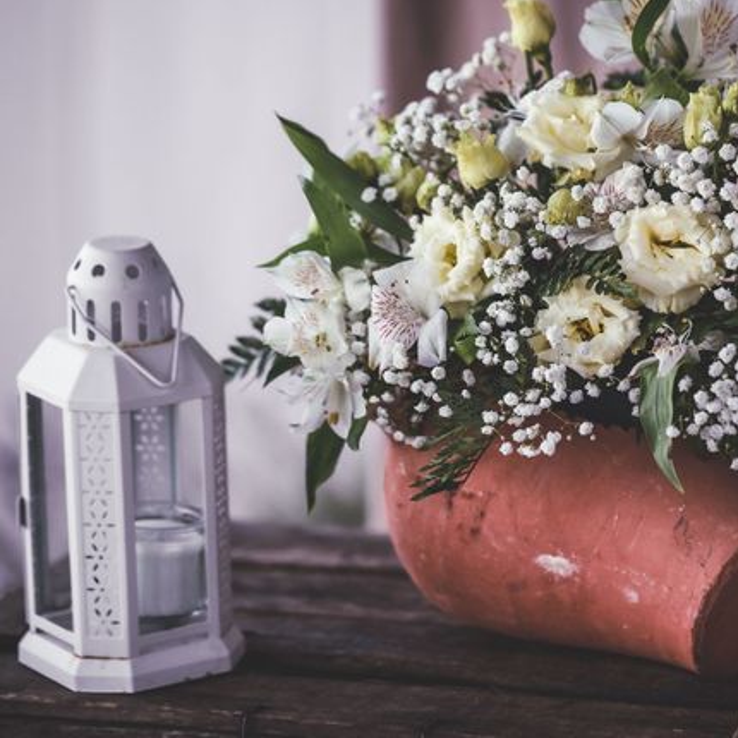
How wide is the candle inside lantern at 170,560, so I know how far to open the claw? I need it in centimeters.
Around 3.1 centimeters.
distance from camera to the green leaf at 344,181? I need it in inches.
Around 43.8 inches.
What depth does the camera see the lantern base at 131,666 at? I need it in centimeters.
Around 109.2 centimeters.
